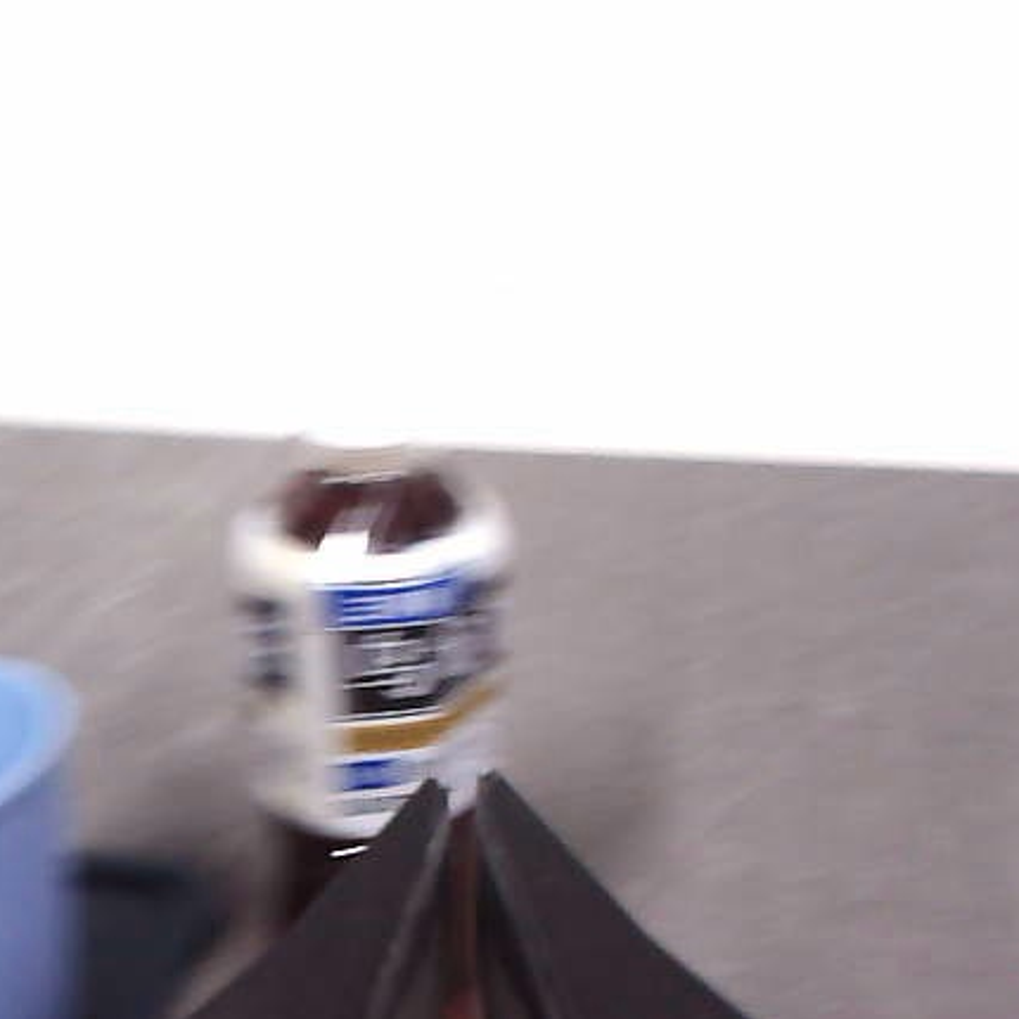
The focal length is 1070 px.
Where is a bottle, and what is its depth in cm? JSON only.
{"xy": [373, 565], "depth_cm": 22.8}
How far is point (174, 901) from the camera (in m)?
0.366
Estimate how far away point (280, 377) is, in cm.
73.5
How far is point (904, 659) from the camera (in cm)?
50.0
